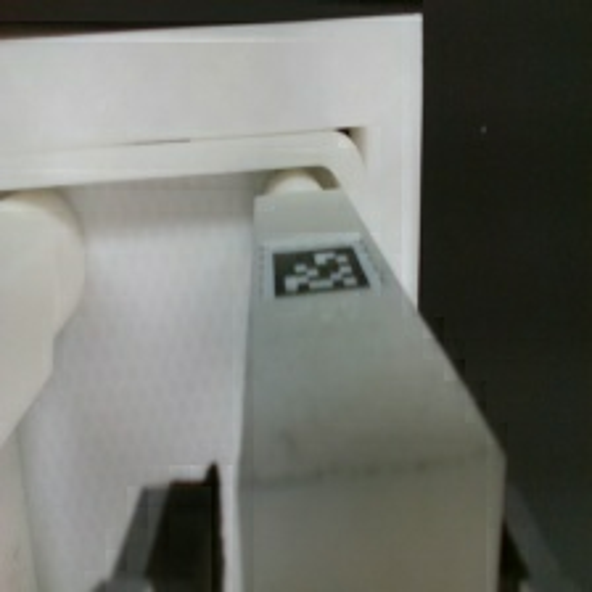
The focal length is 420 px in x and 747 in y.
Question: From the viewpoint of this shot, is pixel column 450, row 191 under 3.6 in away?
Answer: Nope

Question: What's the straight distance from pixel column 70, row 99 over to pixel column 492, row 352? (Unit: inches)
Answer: 7.4

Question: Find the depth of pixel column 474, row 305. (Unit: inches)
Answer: 7.7

